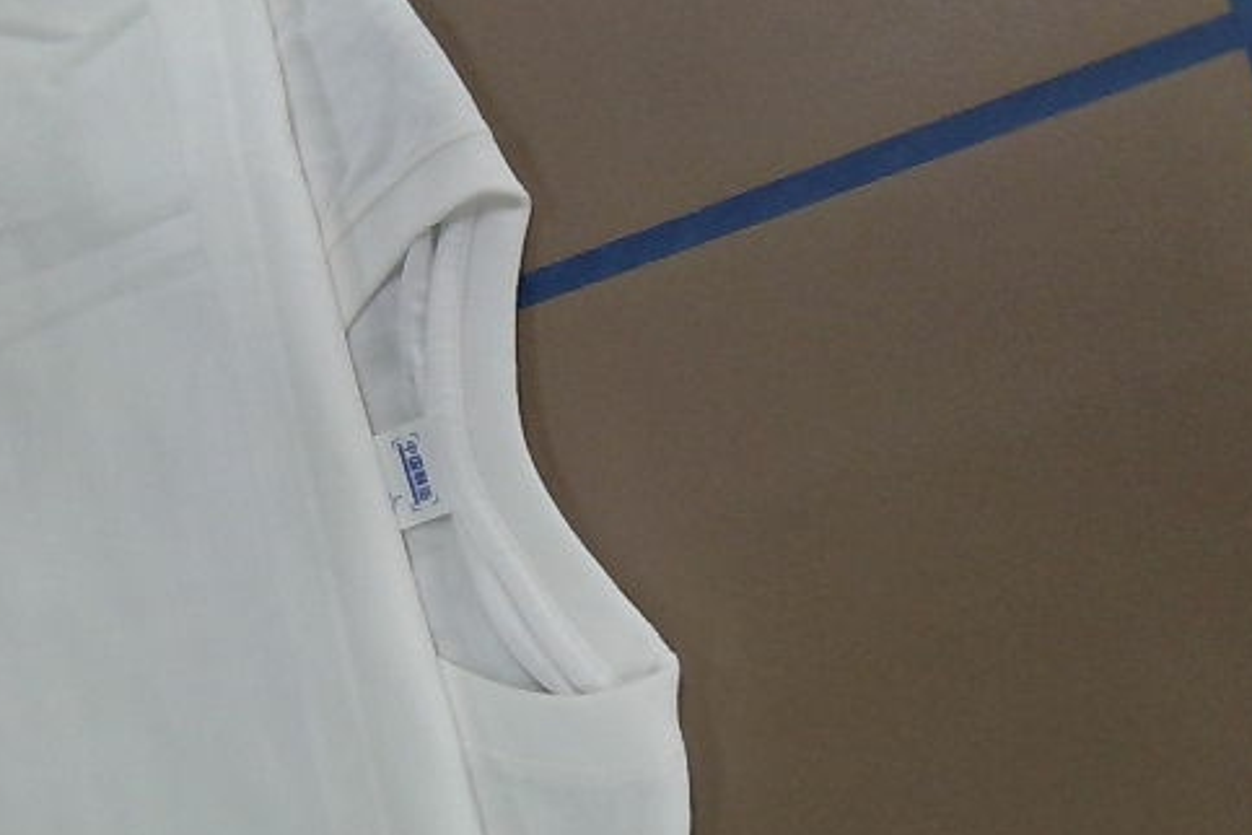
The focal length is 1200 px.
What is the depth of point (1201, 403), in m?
0.31
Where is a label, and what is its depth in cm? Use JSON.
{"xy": [408, 452], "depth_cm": 36.2}
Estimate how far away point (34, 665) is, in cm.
39.3
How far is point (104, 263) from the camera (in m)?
0.40
